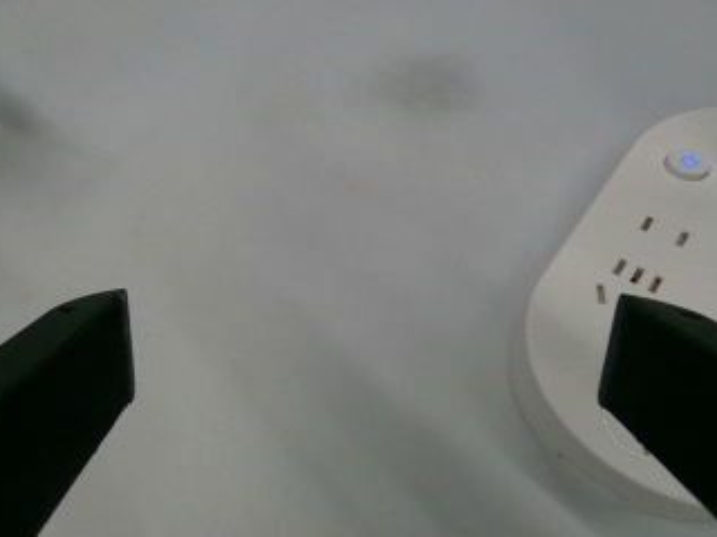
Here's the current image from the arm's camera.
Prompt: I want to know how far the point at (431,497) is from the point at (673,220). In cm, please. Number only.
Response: 14

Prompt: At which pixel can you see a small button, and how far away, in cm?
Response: (686,162), 21 centimetres

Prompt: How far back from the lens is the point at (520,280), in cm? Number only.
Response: 22

